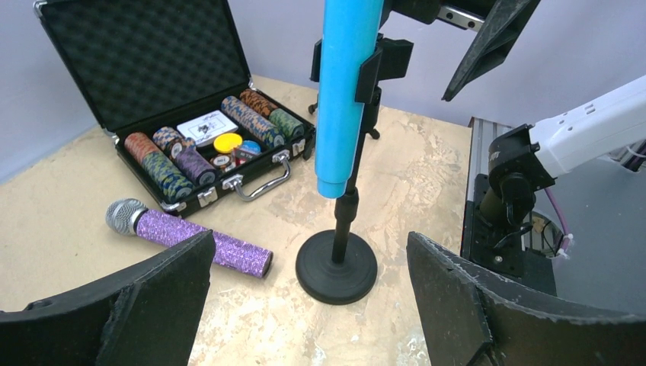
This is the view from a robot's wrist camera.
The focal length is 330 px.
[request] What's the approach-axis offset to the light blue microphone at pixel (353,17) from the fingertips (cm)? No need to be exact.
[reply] 11 centimetres
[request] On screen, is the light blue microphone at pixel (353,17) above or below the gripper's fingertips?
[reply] Above
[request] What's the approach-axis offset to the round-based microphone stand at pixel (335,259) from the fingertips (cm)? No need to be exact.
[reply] 13 centimetres
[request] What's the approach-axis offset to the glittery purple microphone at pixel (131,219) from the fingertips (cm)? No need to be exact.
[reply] 18 centimetres
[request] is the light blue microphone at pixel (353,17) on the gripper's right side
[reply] Yes
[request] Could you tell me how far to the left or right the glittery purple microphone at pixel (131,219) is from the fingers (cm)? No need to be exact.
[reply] Left 25 centimetres
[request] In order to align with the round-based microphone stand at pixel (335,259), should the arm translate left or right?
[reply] Right
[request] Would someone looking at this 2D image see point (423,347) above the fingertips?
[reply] No
